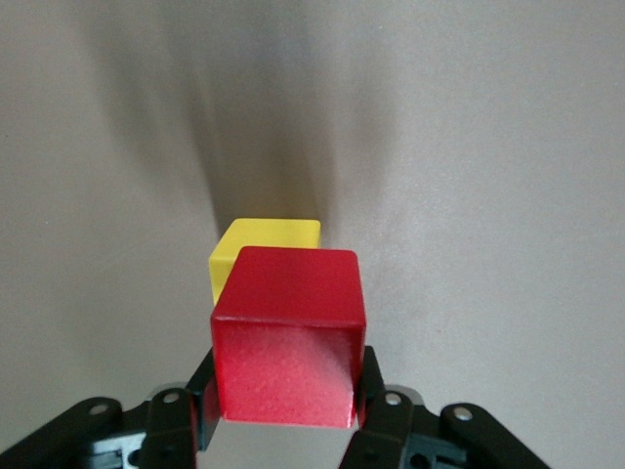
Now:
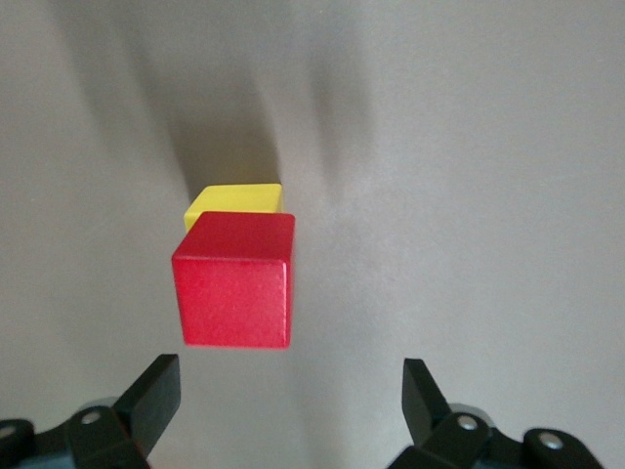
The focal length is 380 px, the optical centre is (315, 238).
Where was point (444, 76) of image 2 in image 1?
[522, 107]
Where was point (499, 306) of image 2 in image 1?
[561, 368]
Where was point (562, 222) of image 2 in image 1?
out of view
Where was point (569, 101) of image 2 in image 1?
out of view
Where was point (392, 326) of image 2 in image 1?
[433, 381]
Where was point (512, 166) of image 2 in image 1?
[593, 213]
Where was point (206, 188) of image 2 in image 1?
[235, 221]
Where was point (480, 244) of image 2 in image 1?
[546, 299]
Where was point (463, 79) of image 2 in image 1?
[544, 111]
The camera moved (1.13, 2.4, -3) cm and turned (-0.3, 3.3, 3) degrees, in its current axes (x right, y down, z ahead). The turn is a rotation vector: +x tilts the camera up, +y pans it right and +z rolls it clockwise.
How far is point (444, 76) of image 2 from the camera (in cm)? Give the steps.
Same point in image 1: (522, 107)
Lens distortion: small
With the camera's turn undone = (522, 107) rotated by (0.3, -3.3, -3) degrees = (488, 99)
Shift in x = 488 − 444 = 44 px
Pixels from centre = 488 − 315 = 173 px
Depth = (focal length × move right − pixels from centre × move ahead) / shift = (380 × 1.13 − 173 × (-3)) / 44 = (429.4 − (-519)) / 44 = 948.4 / 44 = 21.6 cm
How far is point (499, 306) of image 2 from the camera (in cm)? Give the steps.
Same point in image 1: (561, 368)
Lens distortion: small
With the camera's turn undone = (561, 368) rotated by (0.3, -3.3, -3) degrees = (537, 349)
Shift in y = 349 − 306 = 43 px
Pixels from centre = 349 − 238 = 111 px
Depth = (focal length × move down − pixels from centre × move ahead) / shift = (380 × 2.4 − 111 × (-3)) / 43 = (912 − (-333)) / 43 = 1245 / 43 = 29.0 cm
